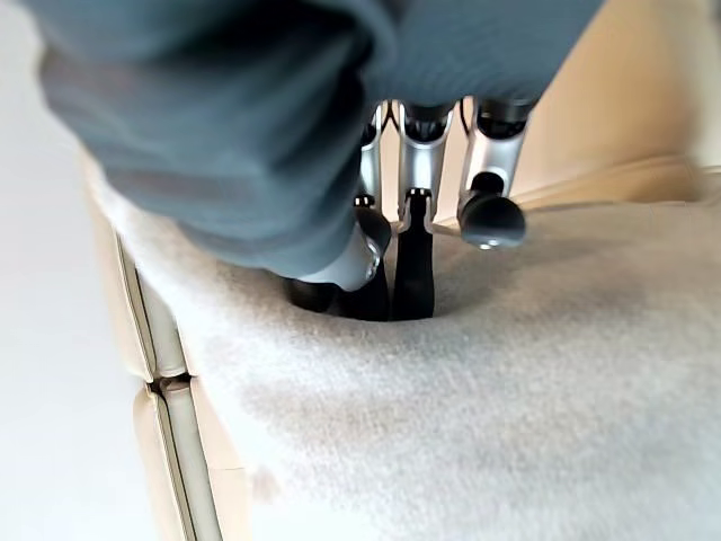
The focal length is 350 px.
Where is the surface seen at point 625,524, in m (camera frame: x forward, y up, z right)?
(0.089, -0.059, 0.070)

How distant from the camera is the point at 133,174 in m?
0.047

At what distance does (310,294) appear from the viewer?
3.76 inches

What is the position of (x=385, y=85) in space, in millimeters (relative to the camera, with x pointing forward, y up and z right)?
(57, 32, 7)

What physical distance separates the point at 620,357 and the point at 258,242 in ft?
0.409

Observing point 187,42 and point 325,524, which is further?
point 325,524

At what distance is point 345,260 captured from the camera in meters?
0.083

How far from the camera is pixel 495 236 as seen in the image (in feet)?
0.349

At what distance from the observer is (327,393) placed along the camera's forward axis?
92 mm

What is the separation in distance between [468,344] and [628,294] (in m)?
0.079

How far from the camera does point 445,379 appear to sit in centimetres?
9.1

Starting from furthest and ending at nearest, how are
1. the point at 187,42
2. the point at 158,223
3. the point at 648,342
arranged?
the point at 648,342 → the point at 158,223 → the point at 187,42

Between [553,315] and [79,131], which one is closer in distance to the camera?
[79,131]

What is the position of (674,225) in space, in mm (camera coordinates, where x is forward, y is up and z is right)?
(152, 26, 140)

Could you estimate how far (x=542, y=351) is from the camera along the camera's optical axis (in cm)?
8.6

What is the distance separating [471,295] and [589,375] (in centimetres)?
3.8

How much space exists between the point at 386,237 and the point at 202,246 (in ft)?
0.207

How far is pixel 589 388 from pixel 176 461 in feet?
3.243

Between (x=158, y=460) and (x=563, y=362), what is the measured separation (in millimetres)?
995

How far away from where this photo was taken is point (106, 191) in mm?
69

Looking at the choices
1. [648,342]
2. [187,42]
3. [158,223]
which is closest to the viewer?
[187,42]

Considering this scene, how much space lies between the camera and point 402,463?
89mm
